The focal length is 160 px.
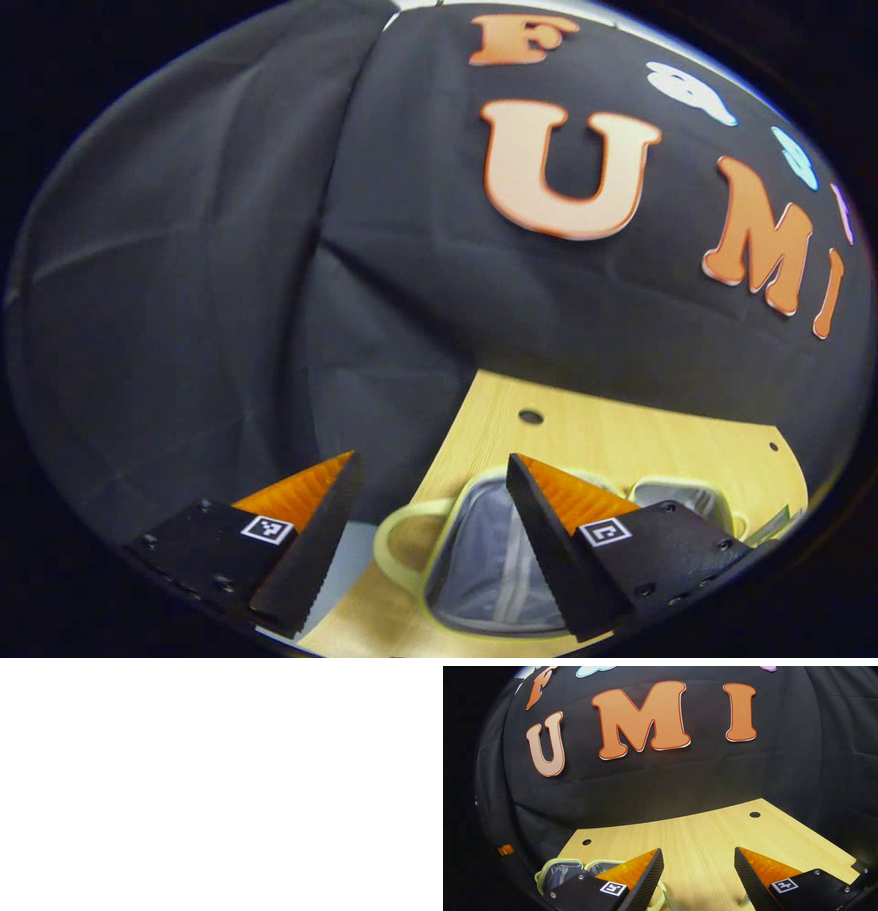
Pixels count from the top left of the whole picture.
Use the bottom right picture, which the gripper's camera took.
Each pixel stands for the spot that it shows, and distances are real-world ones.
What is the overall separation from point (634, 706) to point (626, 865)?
517 mm

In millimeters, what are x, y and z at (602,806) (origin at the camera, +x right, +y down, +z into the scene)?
(-268, 90, 656)

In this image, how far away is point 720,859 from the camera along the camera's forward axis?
0.42 meters

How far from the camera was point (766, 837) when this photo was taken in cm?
43.8

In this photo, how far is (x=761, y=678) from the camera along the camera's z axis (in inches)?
14.84

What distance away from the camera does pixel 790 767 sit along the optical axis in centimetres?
59.5

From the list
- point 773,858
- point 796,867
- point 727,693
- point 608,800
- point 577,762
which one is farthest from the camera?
point 608,800

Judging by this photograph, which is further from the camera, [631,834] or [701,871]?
[631,834]

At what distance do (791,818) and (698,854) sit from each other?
0.46m

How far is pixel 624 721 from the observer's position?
1.555 ft

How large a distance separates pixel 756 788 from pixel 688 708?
1.814ft

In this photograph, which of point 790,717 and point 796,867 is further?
point 790,717

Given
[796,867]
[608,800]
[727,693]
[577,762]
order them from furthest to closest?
[608,800]
[577,762]
[727,693]
[796,867]

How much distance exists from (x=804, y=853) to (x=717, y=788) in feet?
1.61

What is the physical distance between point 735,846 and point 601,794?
58.0 cm

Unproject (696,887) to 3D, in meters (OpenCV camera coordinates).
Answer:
(0.081, 0.327, 0.340)

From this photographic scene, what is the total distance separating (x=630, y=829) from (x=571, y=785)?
361 millimetres

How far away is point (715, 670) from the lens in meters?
0.38

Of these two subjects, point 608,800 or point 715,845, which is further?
point 608,800

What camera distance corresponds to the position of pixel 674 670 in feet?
1.27

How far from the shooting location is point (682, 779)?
1.994 feet

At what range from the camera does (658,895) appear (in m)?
0.33

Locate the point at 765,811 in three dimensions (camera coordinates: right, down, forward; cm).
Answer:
(49.7, 13.7, 58.8)
